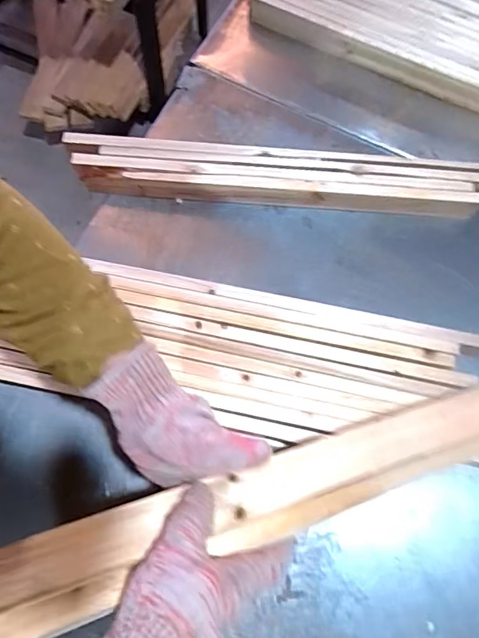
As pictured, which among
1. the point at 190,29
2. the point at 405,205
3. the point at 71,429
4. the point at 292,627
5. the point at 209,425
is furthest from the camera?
the point at 190,29

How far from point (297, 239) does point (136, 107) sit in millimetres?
985

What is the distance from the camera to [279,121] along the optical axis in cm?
65.1

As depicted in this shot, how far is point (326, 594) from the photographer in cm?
48.0

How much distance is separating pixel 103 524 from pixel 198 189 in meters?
0.393

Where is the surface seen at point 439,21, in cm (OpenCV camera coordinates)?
(29.8, -44.3, 68.5)

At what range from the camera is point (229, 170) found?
1.877 feet

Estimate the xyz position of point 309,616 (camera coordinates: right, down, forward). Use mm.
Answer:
(70, 295, 474)

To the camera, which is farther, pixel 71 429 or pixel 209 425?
pixel 71 429

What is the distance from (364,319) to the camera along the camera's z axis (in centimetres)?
52.5

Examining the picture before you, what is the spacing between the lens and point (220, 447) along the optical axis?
336 mm

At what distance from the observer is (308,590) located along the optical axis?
18.92 inches

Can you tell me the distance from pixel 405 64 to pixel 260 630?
0.729 m

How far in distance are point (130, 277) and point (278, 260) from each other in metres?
0.180

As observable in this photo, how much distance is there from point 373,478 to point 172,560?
0.557 feet

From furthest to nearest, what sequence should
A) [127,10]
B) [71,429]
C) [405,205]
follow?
[127,10]
[405,205]
[71,429]

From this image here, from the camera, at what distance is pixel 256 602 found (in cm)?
47.8

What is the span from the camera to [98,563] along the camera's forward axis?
0.329 metres

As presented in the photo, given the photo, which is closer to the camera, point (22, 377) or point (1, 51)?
point (22, 377)

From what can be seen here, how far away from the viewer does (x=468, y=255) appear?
1.933 ft

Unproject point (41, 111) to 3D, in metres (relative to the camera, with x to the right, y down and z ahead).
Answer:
(-0.571, -0.597, 1.348)

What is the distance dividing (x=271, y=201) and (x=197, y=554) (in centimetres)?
42.1

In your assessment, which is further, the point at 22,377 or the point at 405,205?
the point at 405,205
